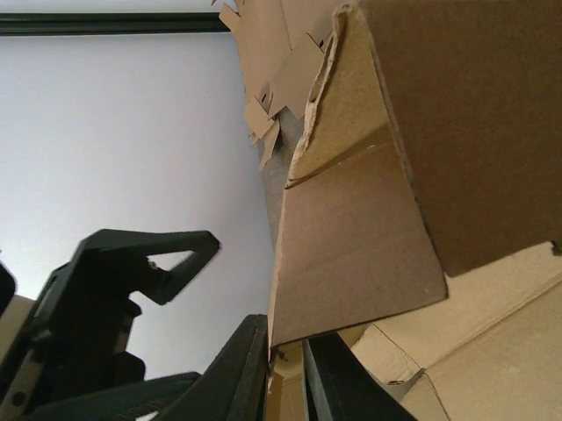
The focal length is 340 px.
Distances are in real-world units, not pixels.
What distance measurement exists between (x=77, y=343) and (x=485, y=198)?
0.658 ft

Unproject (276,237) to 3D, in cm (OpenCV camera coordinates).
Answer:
(-0.6, 5.2, 66.6)

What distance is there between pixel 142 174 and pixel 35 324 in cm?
57.3

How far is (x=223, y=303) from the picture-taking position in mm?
726

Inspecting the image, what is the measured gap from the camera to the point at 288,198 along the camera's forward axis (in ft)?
0.334

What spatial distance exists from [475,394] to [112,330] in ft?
0.723

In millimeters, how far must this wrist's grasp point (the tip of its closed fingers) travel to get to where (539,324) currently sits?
131

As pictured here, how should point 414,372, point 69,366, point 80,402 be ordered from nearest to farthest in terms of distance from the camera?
point 80,402 → point 69,366 → point 414,372

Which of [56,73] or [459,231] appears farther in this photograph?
[56,73]

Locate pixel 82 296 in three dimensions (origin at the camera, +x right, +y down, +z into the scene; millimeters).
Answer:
(-111, 49, 192)

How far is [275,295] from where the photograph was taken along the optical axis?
3.22 inches

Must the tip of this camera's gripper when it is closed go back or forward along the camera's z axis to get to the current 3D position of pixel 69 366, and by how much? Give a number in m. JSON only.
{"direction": "forward", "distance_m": 0.079}

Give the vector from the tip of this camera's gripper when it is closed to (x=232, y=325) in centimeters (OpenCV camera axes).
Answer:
(-10.2, 21.2, 63.3)

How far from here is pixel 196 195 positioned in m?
0.726

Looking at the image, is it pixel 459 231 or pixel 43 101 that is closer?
pixel 459 231

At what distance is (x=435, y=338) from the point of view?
0.723ft

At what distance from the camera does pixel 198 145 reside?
73.3 cm

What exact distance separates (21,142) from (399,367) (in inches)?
29.76

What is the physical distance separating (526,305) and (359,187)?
0.441 feet

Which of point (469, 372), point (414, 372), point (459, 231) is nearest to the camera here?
point (459, 231)

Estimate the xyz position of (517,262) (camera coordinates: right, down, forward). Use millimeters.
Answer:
(112, 25, 160)

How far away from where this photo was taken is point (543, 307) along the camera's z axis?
0.151 m

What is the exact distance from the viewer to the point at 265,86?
20.98 inches

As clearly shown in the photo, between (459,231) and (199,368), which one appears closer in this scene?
(459,231)

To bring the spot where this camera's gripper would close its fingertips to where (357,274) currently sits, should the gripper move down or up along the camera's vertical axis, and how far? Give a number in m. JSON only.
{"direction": "up", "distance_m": 0.022}

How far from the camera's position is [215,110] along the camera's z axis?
29.33 inches

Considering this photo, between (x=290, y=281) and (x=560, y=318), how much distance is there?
13.6 centimetres
